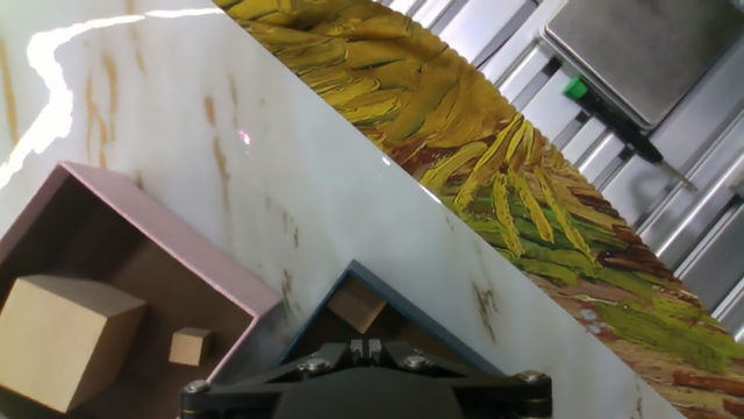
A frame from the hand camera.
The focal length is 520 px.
[INFO] the block at (x=192, y=339) width across: 0.02m
[INFO] the block at (x=192, y=339) depth (from camera): 0.34m
[INFO] the pale pink box z-depth: 0.36m
[INFO] 3D distance between the block at (x=192, y=339) and the pale pink box at (x=91, y=232): 0.11m
